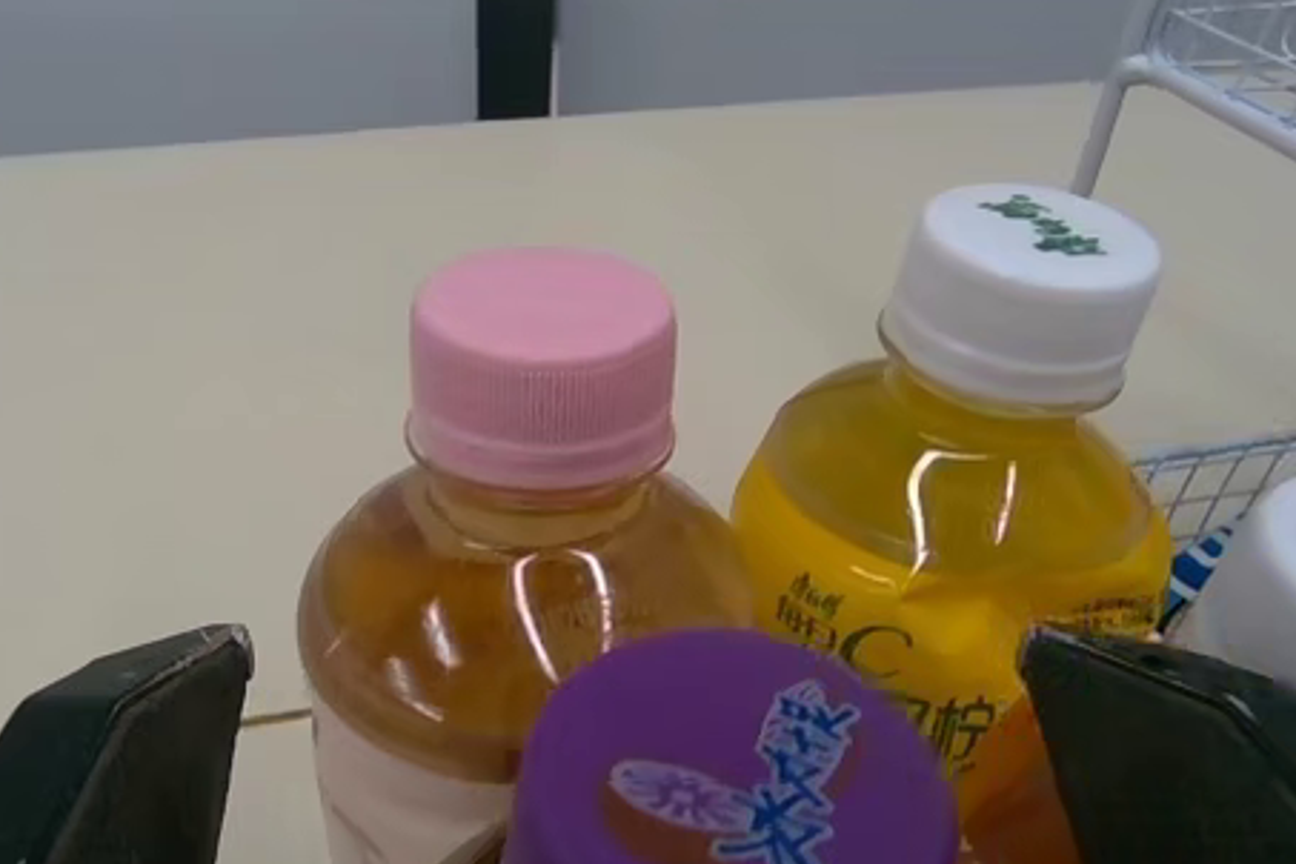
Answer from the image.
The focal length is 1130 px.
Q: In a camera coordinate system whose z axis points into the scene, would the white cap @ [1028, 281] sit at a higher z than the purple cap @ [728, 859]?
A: yes
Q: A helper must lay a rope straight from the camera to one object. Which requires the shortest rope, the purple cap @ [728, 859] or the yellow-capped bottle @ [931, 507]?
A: the purple cap
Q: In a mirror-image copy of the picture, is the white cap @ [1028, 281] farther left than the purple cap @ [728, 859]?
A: yes
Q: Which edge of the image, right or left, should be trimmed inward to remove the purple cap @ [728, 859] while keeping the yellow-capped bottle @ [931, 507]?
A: left
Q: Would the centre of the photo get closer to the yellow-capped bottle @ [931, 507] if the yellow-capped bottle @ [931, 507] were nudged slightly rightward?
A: no
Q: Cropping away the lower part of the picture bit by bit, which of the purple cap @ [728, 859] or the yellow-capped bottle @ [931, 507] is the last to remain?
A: the yellow-capped bottle
